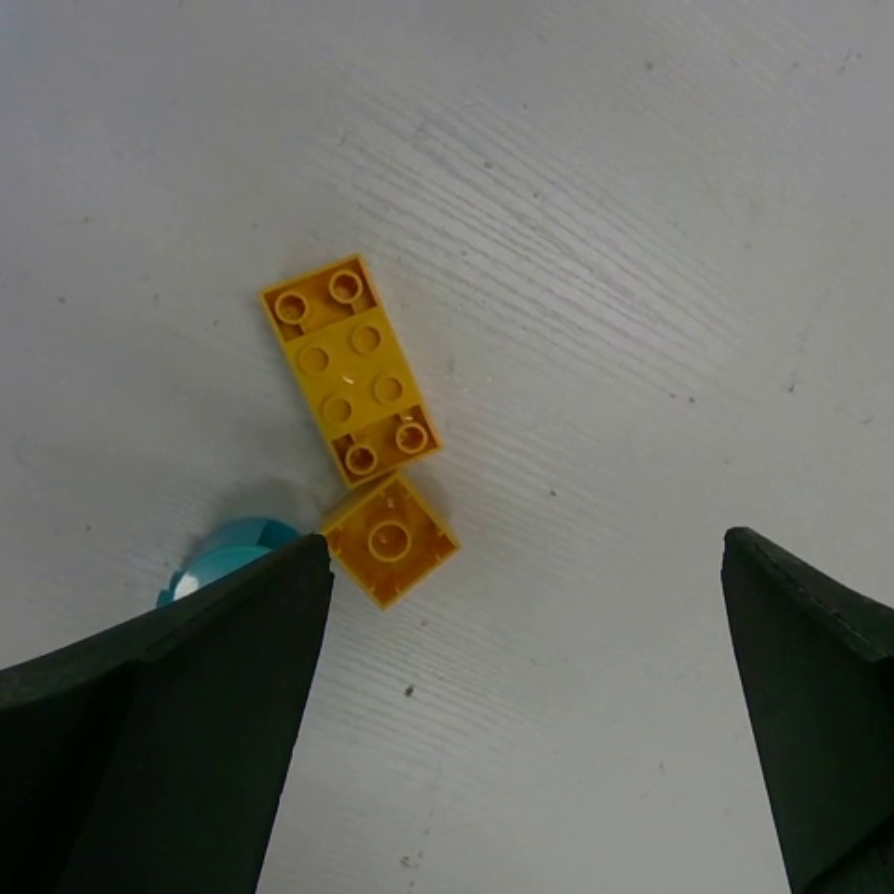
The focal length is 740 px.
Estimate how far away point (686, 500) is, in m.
0.273
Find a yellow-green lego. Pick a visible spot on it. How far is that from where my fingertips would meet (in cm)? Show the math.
Where the fingertips would meet: pixel (525, 547), depth ≈ 14.9 cm
Yellow-green lego: pixel (326, 315), depth ≈ 21.5 cm
Ahead = object depth - fingertip depth = 21.5 - 14.9 = 6.6 cm
Right of the fingertips ≈ -6.0 cm
Down from the fingertips ≈ -5.9 cm
Distance = √(ahead² + right² + down²) = √(6.6² + (-6.0)² + (-5.9)²) = 10.7 cm
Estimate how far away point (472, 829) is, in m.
0.273
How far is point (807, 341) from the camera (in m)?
0.275
